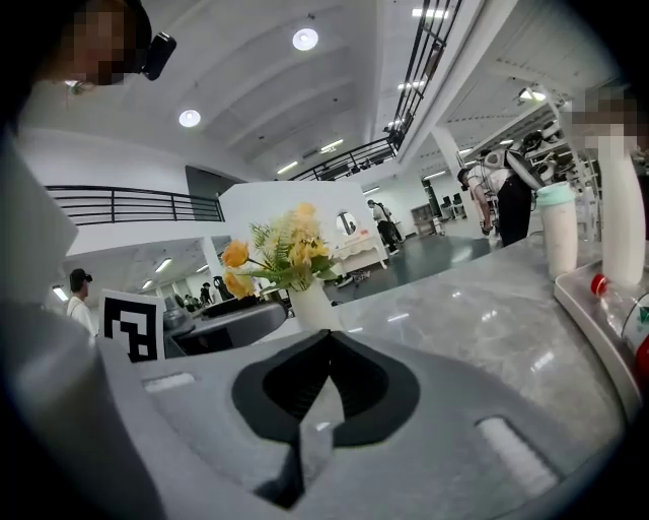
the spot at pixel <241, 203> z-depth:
4.03 metres
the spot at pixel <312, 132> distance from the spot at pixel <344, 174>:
3.08 metres
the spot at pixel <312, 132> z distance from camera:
6.03 metres
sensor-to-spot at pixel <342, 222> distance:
3.79 metres
